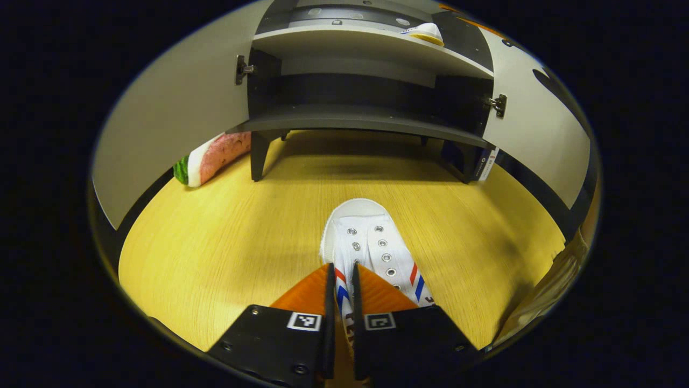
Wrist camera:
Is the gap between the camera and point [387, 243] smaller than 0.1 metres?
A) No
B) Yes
A)
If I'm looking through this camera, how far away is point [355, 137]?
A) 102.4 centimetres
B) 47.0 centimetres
B)
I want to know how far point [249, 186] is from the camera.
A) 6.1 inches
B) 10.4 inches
B)
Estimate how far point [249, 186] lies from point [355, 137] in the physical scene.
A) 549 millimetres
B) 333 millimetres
B)
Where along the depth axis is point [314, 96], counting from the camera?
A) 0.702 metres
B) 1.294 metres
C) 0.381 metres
C)
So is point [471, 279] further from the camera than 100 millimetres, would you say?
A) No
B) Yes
B)
